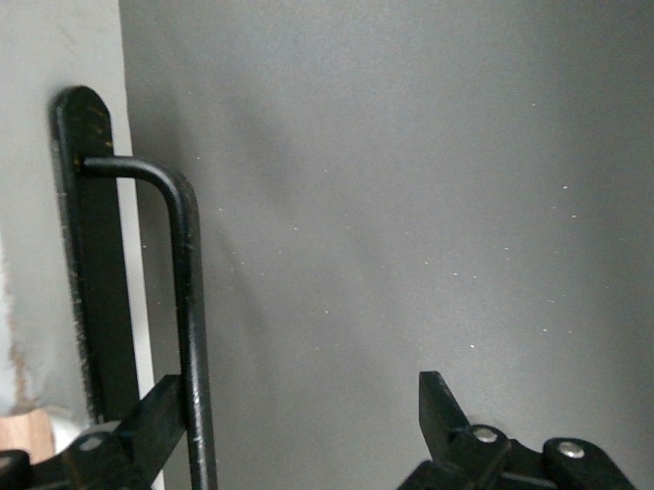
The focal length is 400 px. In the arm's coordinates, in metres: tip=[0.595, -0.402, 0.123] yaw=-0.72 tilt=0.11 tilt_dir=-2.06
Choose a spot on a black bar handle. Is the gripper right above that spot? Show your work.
Black bar handle: pixel (190, 306)
Where the gripper would land: (311, 298)
Error right in the picture ≈ -0.037 m
Error up in the picture ≈ 0.048 m, ignoring height (the point only appears below the landing spot because of the viewpoint)
Picture right, in the arm's axes = (cos(yaw), sin(yaw)) = (cos(-0.72), sin(-0.72)) = (0.752, -0.659)
Picture up, in the arm's axes = (-sin(yaw), cos(yaw)) = (0.659, 0.752)
Move = error right * picture right + error up * picture up = -0.037 * (0.752, -0.659) + 0.048 * (0.659, 0.752) = (0.004, 0.060) m
Target = tip + move = (0.595, -0.402) + (0.004, 0.060) = (0.599, -0.342) m
Length of the move = sqrt(0.004^2 + 0.060^2) = 0.060 m
Lined up (within 0.02 m)? 0.060 >= 0.02, so no
